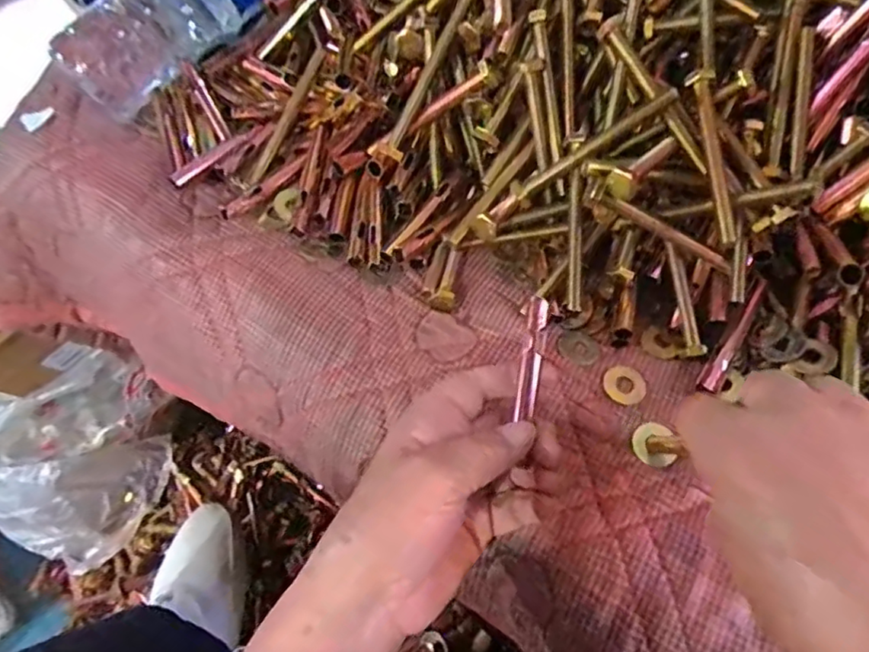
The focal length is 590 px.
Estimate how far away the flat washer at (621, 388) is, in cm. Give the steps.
Opposite edges: (601, 385), (646, 385)
Physical size ≈ 2.6 cm
Apparent size = 646 − 601 = 45 px
Depth = focal length × physical size / apparent size = 590 × 2.6 / 45 = 34.1 cm
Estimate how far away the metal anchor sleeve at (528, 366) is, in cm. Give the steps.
Opposite edges: (540, 297), (523, 420)
Physical size ≈ 6.1 cm
Apparent size = √((540 − 523)² + (420 − 297)²) = 124 px
Depth = focal length × physical size / apparent size = 590 × 6.1 / 124 = 29.0 cm
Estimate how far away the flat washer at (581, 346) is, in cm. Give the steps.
Opposite edges: (557, 348), (600, 348)
Physical size ≈ 2.6 cm
Apparent size = 600 − 557 = 43 px
Depth = focal length × physical size / apparent size = 590 × 2.6 / 43 = 35.7 cm
